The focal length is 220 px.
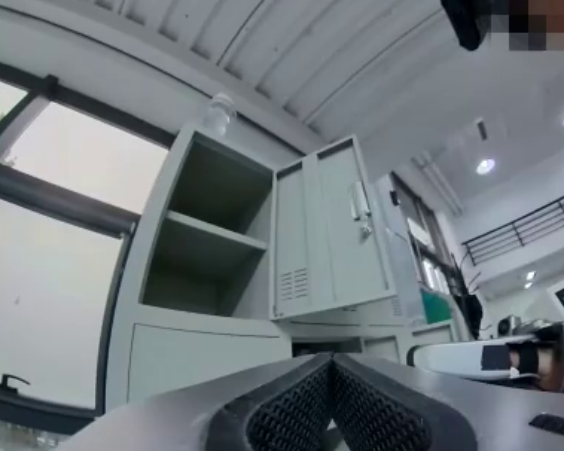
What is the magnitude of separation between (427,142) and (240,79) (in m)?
1.38

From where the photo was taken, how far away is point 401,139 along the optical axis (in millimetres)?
1517

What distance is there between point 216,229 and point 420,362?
476 millimetres

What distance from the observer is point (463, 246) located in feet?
16.25

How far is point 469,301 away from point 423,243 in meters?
2.40

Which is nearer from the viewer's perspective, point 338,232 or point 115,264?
point 338,232

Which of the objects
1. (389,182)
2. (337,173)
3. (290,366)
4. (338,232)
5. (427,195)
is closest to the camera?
(290,366)

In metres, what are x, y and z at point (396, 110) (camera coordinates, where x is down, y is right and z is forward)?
(-0.895, 0.832, 1.488)

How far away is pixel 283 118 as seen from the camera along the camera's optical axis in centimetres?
152.9

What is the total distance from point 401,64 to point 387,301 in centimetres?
149.2

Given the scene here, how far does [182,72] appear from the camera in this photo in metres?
1.17

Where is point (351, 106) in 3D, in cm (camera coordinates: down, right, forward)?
(-88.6, 48.2, 151.5)

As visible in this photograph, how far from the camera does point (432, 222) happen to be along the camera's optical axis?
16.262ft

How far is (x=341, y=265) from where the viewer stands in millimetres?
407

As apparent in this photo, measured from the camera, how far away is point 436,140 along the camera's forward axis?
4.446ft

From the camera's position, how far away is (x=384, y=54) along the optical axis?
1.17 m

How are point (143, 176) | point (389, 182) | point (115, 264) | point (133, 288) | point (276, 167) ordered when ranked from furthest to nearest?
point (389, 182) → point (143, 176) → point (115, 264) → point (276, 167) → point (133, 288)

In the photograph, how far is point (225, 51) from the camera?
1.24m

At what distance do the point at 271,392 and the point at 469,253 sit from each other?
695.7cm

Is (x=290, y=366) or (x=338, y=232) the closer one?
(x=290, y=366)

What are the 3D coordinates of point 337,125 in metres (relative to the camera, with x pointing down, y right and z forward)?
(-0.788, 0.407, 1.665)

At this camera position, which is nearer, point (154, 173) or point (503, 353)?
point (503, 353)
